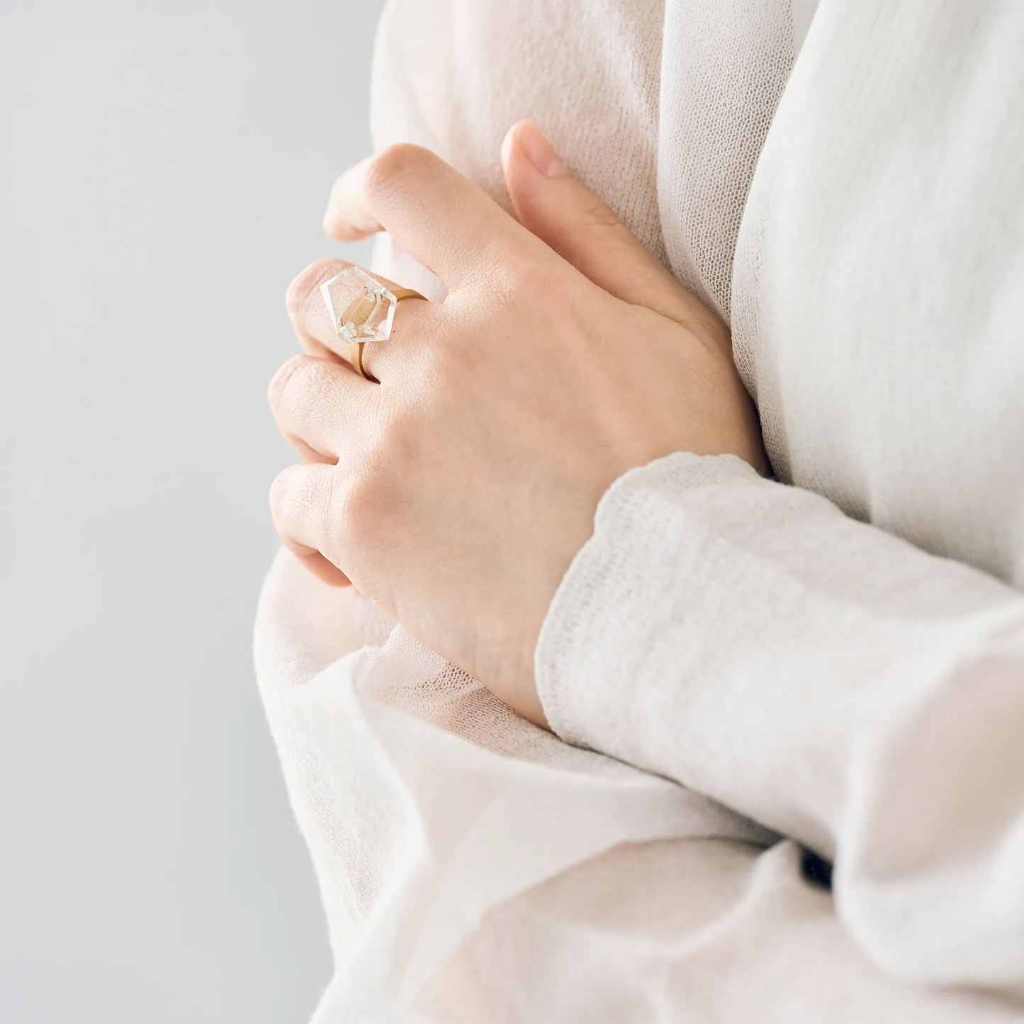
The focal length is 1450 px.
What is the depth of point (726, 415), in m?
0.242
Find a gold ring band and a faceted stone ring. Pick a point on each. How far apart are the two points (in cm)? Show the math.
Gold ring band: pixel (359, 344), depth ≈ 25.6 cm
Faceted stone ring: pixel (361, 310), depth ≈ 25.5 cm
Difference across the image ≈ 0.6 cm
Depth difference = 25.6 - 25.5 = 0.1 cm
Straight-line distance = √(difference across the image² + depth difference²) = √(0.6² + 0.1²) = 0.6 cm
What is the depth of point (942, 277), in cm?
20.9
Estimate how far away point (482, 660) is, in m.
0.231
